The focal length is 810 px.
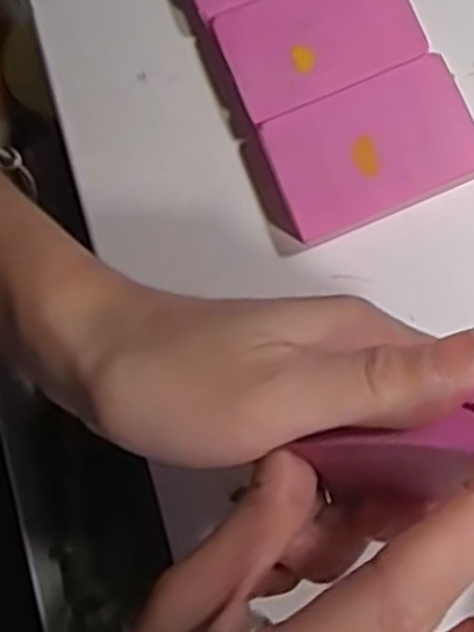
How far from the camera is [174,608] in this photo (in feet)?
0.671

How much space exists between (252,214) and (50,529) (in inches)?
6.15

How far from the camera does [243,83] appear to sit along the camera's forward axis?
0.276 meters

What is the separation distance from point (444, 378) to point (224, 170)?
13.8 cm

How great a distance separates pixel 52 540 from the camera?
0.359m

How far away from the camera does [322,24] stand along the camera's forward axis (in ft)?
0.889

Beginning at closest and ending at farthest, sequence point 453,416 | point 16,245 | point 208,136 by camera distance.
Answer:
point 453,416 → point 16,245 → point 208,136

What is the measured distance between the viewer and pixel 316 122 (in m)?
0.271

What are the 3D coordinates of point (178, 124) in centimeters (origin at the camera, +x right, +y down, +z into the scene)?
(-2.2, -7.0, 29.7)

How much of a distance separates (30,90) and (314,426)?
281mm

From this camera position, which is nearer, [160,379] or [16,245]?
[160,379]

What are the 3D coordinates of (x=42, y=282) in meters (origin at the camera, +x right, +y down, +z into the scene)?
(-0.050, -0.010, 0.225)

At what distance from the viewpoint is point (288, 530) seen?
205mm

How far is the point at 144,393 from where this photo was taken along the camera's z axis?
19.7cm

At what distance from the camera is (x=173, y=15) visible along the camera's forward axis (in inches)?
11.80

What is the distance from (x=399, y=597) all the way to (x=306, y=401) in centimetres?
4.7

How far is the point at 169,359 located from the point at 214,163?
11.2 centimetres

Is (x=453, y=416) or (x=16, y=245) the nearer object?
(x=453, y=416)

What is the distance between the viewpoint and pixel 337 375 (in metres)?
0.189

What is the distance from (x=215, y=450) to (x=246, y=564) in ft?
0.091

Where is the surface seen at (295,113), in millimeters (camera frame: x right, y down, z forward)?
(20, -69, 271)

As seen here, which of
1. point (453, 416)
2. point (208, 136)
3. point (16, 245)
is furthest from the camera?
point (208, 136)
